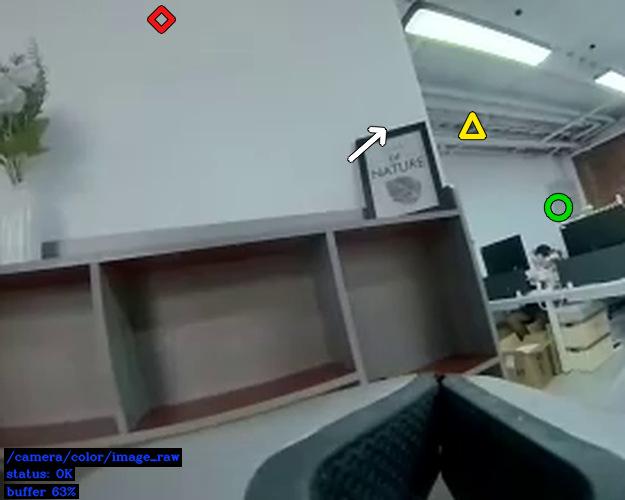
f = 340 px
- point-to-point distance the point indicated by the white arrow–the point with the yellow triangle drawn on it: 3.69 m
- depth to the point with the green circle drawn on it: 4.11 m
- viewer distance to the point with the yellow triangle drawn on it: 3.72 m
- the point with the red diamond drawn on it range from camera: 0.65 m
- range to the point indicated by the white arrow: 0.73 m
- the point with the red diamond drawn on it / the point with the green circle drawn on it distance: 5.22 m
